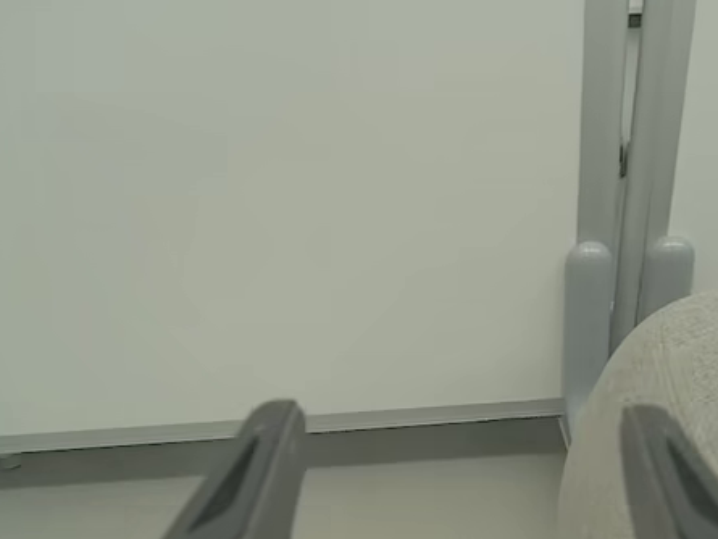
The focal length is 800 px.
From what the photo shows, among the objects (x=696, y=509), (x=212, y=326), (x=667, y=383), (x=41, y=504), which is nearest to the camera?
(x=696, y=509)

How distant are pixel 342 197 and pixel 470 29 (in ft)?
0.523

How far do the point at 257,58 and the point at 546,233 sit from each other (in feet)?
0.857

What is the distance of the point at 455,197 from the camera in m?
0.640

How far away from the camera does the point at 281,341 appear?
703 millimetres

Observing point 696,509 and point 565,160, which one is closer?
point 696,509

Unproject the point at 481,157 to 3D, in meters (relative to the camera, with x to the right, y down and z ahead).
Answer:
(0.097, -0.086, 0.625)

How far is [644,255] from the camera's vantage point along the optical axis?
646 millimetres

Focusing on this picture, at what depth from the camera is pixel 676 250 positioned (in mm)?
638

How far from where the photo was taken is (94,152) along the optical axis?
2.095 feet

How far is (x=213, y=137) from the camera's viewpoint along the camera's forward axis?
0.629m

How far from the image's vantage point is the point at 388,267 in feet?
2.191

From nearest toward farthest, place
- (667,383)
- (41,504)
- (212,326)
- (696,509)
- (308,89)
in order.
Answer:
(696,509) < (667,383) < (308,89) < (212,326) < (41,504)

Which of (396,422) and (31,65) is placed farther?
(396,422)

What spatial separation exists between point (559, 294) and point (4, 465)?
600 millimetres

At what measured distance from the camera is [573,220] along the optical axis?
0.642 m

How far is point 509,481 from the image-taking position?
0.729 metres

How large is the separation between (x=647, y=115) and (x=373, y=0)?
222 millimetres

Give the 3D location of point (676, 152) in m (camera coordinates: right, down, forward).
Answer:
(0.249, -0.091, 0.612)

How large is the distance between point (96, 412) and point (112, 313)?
11.1 cm

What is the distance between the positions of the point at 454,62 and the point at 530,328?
237 mm

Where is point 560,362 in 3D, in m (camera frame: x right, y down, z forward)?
(0.184, 0.085, 0.702)

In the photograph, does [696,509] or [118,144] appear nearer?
[696,509]
